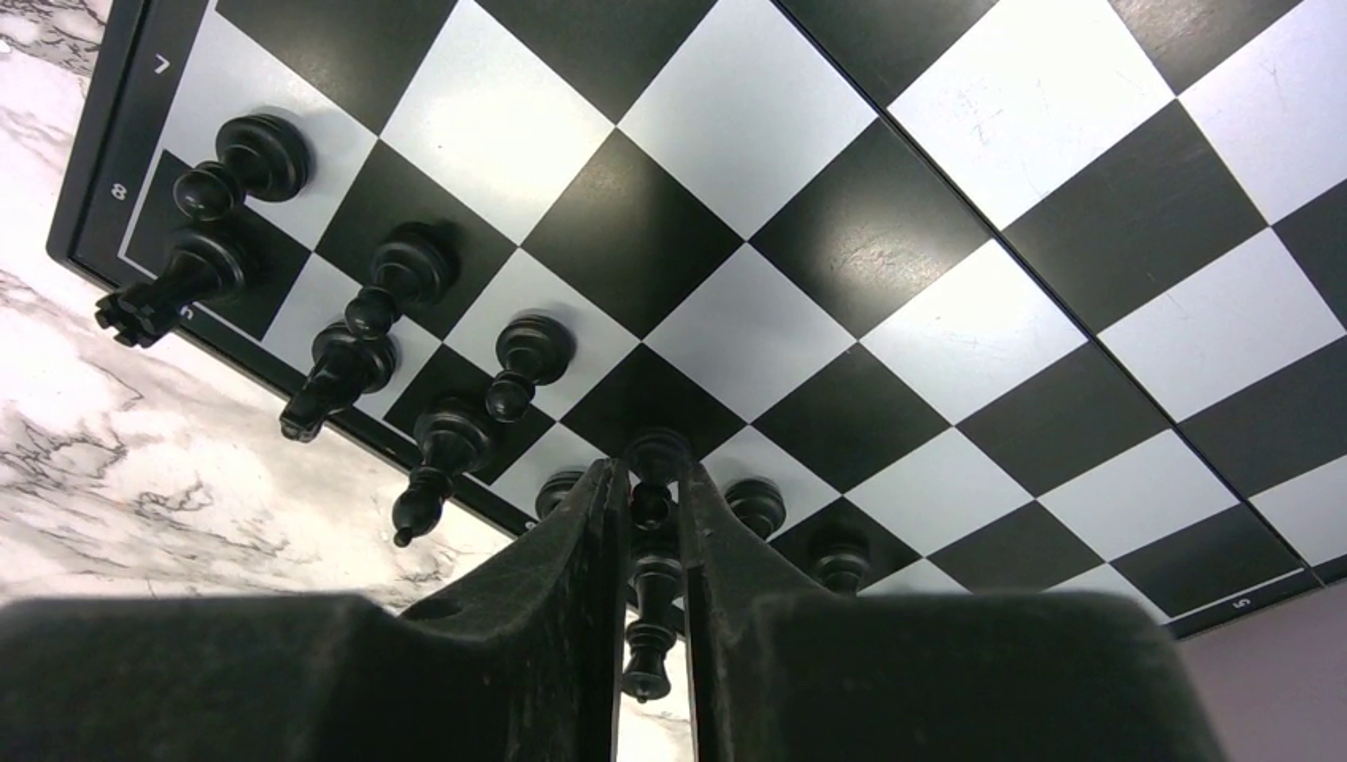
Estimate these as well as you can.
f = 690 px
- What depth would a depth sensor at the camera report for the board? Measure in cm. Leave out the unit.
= 12.7
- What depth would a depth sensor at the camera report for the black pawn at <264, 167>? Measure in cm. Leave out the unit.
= 12.3
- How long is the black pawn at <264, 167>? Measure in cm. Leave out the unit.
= 2.4
